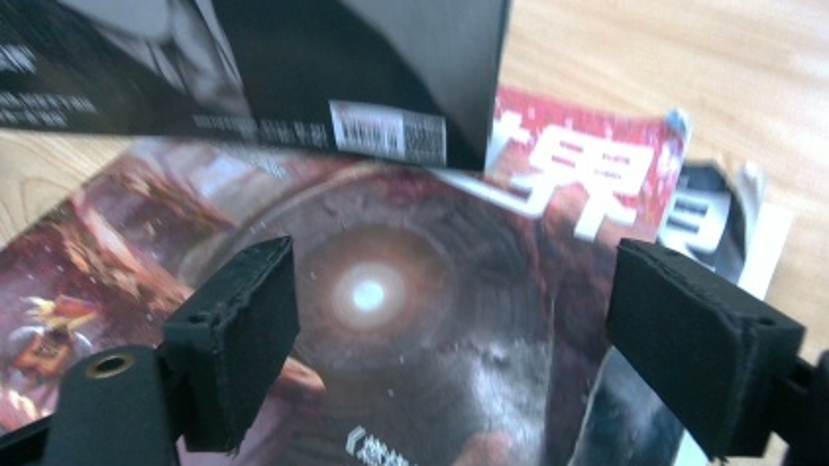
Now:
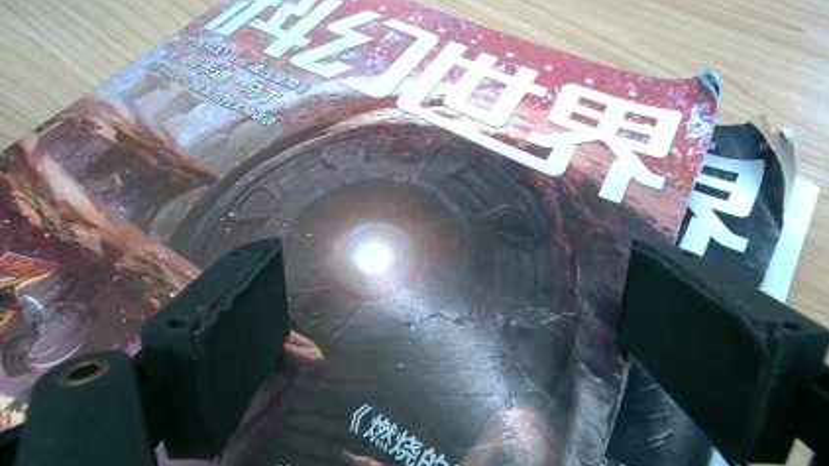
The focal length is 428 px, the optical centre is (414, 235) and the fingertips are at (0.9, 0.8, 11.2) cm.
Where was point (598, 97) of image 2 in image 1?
[576, 138]
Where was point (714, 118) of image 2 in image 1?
[682, 154]
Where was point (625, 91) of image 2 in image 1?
[602, 131]
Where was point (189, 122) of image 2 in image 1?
[210, 175]
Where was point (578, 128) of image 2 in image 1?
[557, 170]
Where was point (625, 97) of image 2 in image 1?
[602, 137]
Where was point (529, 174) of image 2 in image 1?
[510, 215]
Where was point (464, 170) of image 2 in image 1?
[451, 213]
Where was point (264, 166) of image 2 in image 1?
[274, 213]
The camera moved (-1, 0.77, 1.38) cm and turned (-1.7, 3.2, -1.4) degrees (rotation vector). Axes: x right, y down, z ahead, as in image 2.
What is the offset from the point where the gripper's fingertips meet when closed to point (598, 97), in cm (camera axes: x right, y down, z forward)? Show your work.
In image 1: (576, 138)
Lens distortion: small
Without the rotation = (576, 138) rotated by (1.7, -3.2, 1.4) degrees = (553, 130)
Shift in x = 553 - 598 = -45 px
Pixels from centre = 553 - 414 = 139 px
Depth = (focal length * move right - pixels from centre * move ahead) / shift = (428 * (-1) - 139 * 1.38) / (-45) = (-428 - 191.82) / (-45) = -619.82 / (-45) = 13.8 cm
Right of the camera = (x - centre x) * depth / focal length = (598 - 414) * 13.8 / 428 = 5.9 cm
Down from the camera = (y - centre y) * depth / focal length = (97 - 235) * 13.8 / 428 = -4.4 cm
Offset = (right, down, depth) - fingertips = (5.9, -4.4, 13.8) - (0.9, 0.8, 11.2) = (5.0, -5.2, 2.6) cm
Would closing now pinch that exact spot? no
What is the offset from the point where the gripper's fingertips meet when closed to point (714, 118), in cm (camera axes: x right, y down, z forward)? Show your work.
In image 1: (682, 154)
Lens distortion: small
Without the rotation = (682, 154) rotated by (1.7, -3.2, 1.4) degrees = (653, 150)
Shift in x = 653 - 714 = -61 px
Pixels from centre = 653 - 414 = 239 px
Depth = (focal length * move right - pixels from centre * move ahead) / shift = (428 * (-1) - 239 * 1.38) / (-61) = (-428 - 329.82) / (-61) = -757.82 / (-61) = 12.4 cm
Right of the camera = (x - centre x) * depth / focal length = (714 - 414) * 12.4 / 428 = 8.7 cm
Down from the camera = (y - centre y) * depth / focal length = (118 - 235) * 12.4 / 428 = -3.4 cm
Offset = (right, down, depth) - fingertips = (8.7, -3.4, 12.4) - (0.9, 0.8, 11.2) = (7.8, -4.2, 1.2) cm
Would closing now pinch that exact spot? no
